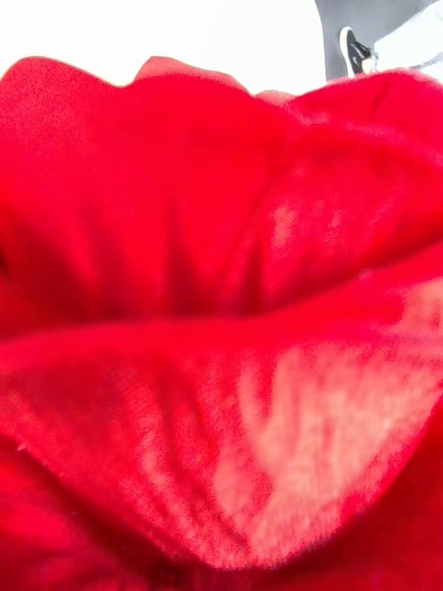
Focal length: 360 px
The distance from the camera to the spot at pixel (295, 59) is 13.1 in.
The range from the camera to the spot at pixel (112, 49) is 9.0 in.
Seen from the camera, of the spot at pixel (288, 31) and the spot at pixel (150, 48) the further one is the spot at pixel (288, 31).
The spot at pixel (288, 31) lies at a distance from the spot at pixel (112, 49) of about 7.2 in.
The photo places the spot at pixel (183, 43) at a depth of 10.2 in.
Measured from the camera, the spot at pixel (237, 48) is 11.4 in away.
